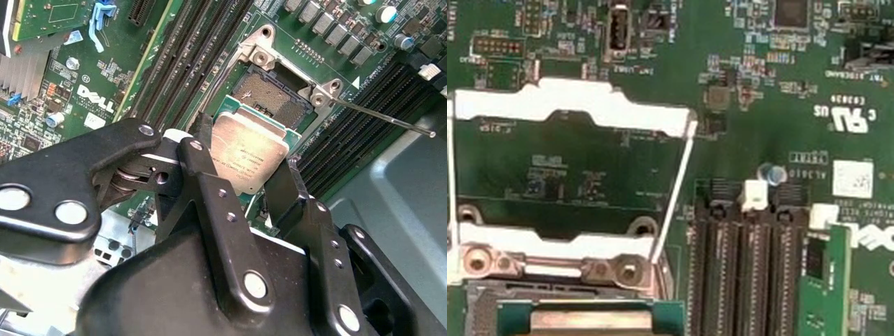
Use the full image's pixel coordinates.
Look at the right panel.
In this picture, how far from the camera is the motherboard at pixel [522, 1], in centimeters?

20.2cm

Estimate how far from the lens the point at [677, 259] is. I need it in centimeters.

21.0cm

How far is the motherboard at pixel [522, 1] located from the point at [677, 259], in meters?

0.096m

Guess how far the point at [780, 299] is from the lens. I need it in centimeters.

21.4cm

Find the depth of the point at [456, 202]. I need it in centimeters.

19.4cm

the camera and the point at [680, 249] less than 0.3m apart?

yes

